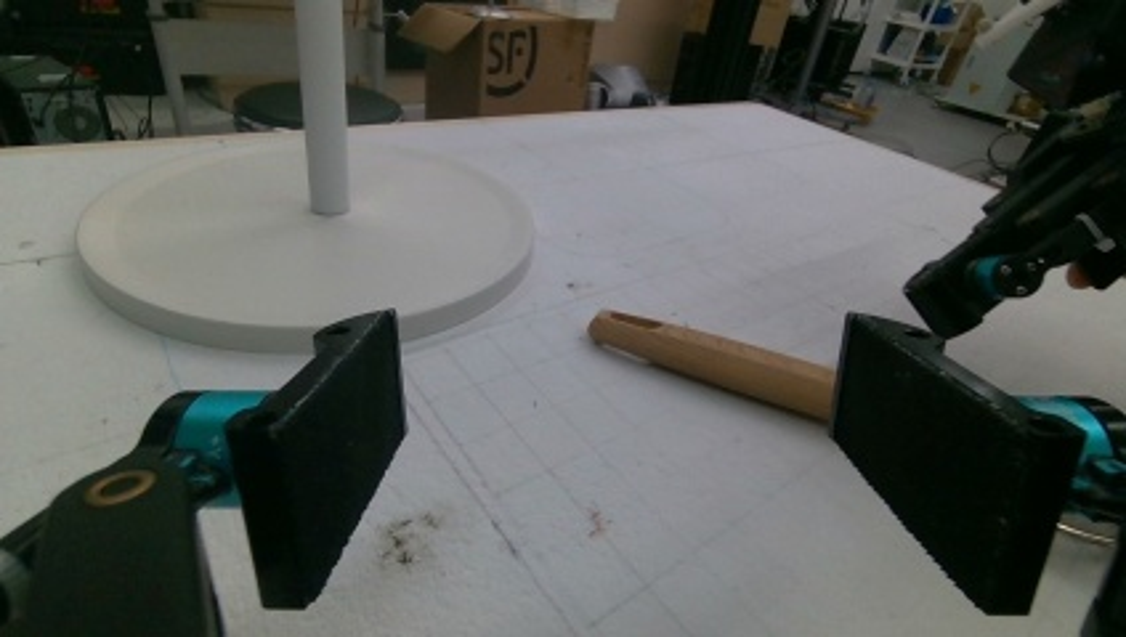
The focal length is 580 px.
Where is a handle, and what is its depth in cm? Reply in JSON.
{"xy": [723, 362], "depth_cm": 23.0}
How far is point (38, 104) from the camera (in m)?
1.292
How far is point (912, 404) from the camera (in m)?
0.082
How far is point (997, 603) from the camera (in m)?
0.069
